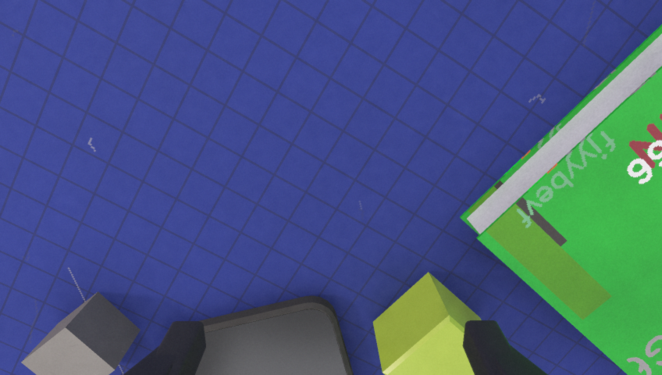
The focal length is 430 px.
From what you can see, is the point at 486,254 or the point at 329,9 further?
the point at 486,254

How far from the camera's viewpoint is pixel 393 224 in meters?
0.17

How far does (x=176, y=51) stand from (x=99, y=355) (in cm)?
11.3

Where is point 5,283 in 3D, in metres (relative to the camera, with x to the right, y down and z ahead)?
(-0.131, 0.039, 0.174)

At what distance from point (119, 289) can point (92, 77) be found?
0.275 ft

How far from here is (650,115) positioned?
0.14 metres

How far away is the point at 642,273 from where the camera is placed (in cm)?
15.5

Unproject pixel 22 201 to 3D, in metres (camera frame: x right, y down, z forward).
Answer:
(-0.117, 0.005, 0.163)

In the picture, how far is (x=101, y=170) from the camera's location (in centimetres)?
16.0

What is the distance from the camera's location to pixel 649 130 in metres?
0.14

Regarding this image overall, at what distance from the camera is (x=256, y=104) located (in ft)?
0.51

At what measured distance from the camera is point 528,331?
0.19 m

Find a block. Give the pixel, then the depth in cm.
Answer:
(424, 332), 15.1 cm

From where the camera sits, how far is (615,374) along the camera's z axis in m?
0.20

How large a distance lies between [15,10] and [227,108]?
7.5 centimetres

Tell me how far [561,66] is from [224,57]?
0.12 meters

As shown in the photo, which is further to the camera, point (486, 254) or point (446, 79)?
point (486, 254)
